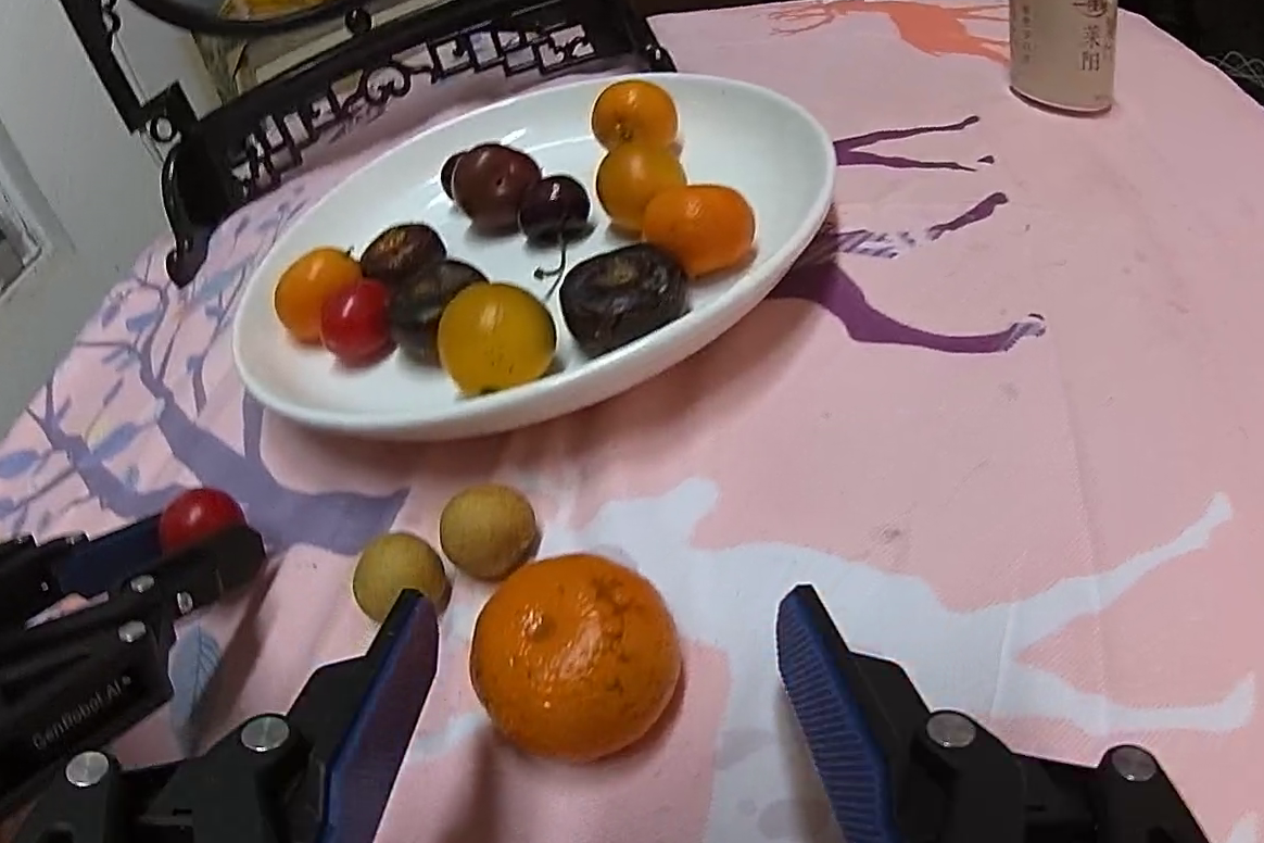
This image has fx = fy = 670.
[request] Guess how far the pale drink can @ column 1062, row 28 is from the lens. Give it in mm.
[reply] 239 mm.
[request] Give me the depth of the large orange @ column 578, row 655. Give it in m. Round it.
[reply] 0.12 m.
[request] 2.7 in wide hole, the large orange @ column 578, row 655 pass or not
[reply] Yes.
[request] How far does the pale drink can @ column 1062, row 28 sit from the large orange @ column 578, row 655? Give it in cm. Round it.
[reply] 36 cm.
